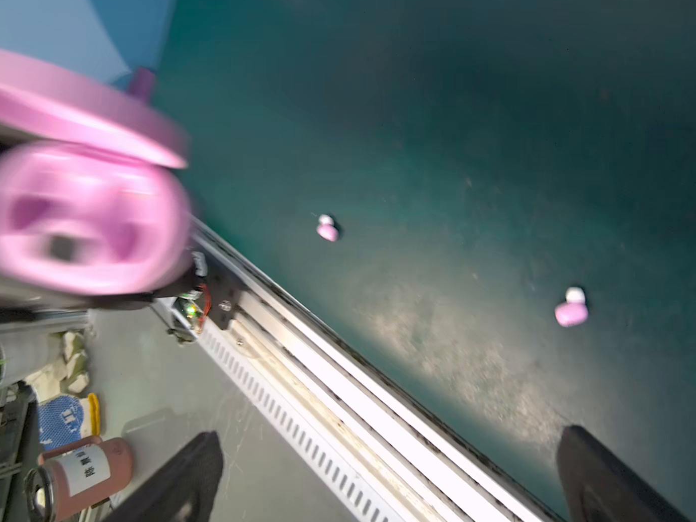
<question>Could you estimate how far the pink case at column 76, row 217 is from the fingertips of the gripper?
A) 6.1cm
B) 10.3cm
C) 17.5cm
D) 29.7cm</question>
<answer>B)</answer>
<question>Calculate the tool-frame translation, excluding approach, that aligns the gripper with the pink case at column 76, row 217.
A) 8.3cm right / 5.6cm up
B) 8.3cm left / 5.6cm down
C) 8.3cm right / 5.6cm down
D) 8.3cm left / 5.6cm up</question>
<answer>D)</answer>
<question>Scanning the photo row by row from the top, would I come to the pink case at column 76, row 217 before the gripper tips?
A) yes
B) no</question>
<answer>A)</answer>
